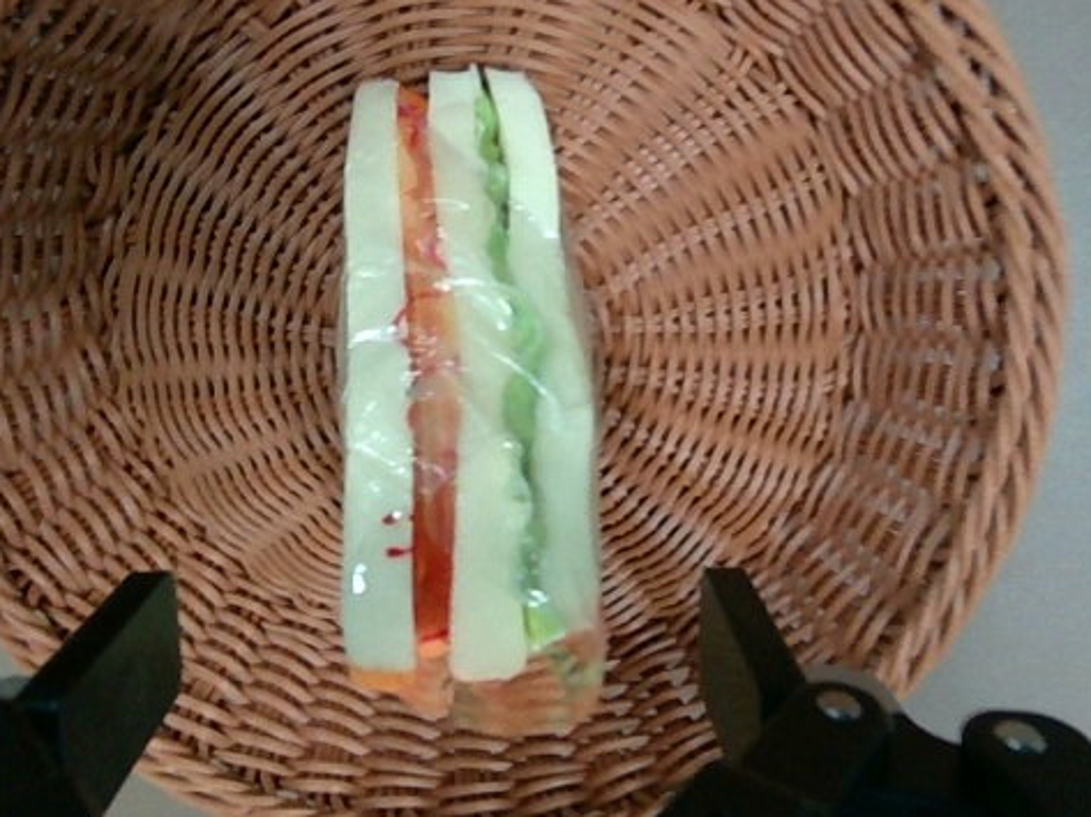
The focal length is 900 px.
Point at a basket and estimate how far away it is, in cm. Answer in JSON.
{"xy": [86, 183], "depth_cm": 25.0}
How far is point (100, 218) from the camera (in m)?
0.256
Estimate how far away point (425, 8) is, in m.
0.241
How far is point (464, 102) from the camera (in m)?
0.224
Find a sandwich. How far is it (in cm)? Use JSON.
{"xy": [469, 439], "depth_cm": 16.5}
